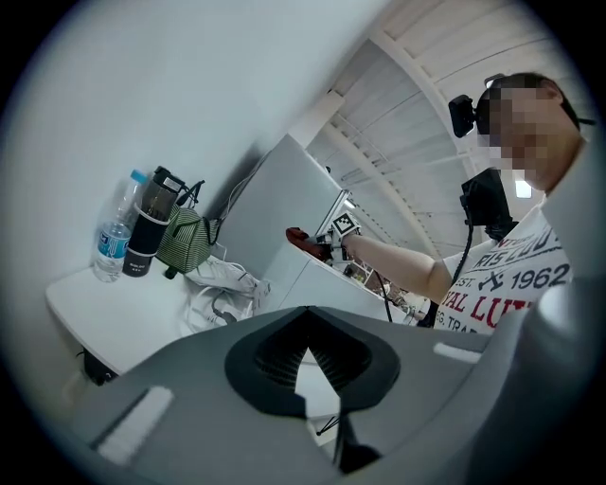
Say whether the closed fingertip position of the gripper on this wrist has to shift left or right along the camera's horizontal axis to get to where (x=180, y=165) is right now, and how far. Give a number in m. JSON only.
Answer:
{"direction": "left", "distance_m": 0.345}

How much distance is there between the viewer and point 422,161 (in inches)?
60.99

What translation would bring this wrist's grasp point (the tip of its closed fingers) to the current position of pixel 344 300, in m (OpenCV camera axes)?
(0.087, 0.091, 0.206)

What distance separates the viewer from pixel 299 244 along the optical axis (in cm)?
49.3

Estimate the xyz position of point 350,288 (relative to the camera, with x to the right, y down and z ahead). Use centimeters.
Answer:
(10.9, 11.4, 31.6)

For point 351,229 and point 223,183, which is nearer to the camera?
point 351,229

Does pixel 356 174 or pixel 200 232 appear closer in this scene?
pixel 200 232

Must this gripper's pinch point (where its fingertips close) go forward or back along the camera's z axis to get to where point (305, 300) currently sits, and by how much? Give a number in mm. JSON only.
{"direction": "forward", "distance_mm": 174}

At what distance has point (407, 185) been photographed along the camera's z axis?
2154 mm

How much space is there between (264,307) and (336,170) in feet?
11.006

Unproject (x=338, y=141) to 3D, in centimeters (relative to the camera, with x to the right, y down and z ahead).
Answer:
(56.1, -160.1, 203.1)

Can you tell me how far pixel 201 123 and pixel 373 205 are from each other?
3.827 meters

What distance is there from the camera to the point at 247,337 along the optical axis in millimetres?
62

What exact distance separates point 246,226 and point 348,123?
7.202 ft

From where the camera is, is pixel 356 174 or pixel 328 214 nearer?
pixel 328 214

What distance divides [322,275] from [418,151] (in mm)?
2318

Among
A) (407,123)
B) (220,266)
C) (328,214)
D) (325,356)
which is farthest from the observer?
(407,123)

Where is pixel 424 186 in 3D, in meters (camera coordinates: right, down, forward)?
(2.030, -0.904, 1.905)

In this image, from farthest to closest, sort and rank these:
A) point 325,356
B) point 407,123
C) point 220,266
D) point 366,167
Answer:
point 366,167
point 407,123
point 220,266
point 325,356

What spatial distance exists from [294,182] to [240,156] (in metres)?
0.323

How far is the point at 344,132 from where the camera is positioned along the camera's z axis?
76.62 inches

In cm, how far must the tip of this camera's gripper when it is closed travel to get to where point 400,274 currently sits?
31.2

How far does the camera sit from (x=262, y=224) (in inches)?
28.60

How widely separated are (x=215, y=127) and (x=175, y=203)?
259mm

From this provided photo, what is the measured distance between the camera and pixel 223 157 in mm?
503

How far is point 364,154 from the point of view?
2168mm

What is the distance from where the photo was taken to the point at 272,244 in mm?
775
